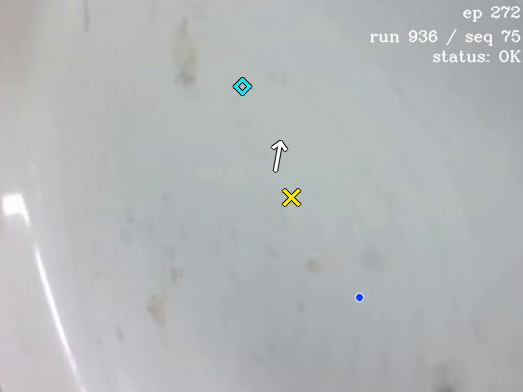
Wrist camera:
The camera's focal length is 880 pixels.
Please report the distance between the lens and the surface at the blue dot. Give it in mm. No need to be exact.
172 mm.
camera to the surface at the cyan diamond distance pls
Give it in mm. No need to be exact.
182 mm.
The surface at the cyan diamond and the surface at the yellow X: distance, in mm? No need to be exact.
25 mm.
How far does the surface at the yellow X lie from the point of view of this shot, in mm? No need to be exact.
179 mm.
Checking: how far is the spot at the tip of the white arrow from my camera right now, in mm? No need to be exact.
178 mm.
